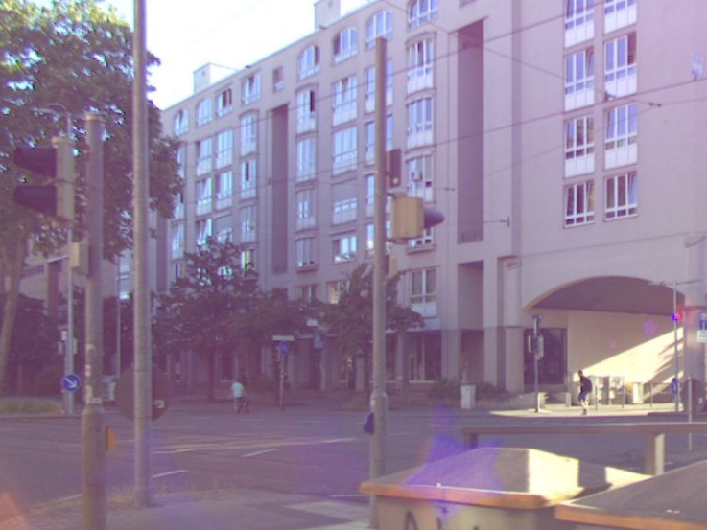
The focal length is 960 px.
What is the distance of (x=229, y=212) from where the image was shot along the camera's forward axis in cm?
6561

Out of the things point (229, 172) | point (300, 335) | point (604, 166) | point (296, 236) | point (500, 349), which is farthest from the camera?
point (229, 172)

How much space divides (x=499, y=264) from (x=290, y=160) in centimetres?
2025

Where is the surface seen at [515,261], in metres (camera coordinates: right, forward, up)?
(7.08, 41.60, 0.22)

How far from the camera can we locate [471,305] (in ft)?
148

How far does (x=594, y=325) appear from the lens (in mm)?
43644

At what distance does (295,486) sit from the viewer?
1299cm

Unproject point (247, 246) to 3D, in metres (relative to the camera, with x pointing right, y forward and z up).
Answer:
(-6.21, 62.51, 0.98)

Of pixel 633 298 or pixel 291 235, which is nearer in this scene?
pixel 633 298

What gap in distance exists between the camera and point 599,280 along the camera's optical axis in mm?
37485

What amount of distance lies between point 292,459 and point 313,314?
30.3 m

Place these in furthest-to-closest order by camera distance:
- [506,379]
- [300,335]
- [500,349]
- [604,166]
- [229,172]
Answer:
[229,172] > [300,335] > [506,379] > [500,349] > [604,166]

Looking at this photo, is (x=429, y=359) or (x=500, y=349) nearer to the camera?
(x=500, y=349)

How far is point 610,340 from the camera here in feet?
145

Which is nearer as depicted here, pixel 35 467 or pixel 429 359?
pixel 35 467

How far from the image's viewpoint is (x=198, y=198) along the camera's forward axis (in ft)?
232

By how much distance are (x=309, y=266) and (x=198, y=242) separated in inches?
659

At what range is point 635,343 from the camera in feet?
148

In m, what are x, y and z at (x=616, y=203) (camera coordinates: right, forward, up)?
(10.38, 37.09, 2.44)

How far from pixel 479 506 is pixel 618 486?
2367 millimetres

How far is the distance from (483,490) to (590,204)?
3006 cm

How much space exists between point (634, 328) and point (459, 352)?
8.78 metres

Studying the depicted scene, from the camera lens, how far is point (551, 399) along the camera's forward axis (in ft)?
136
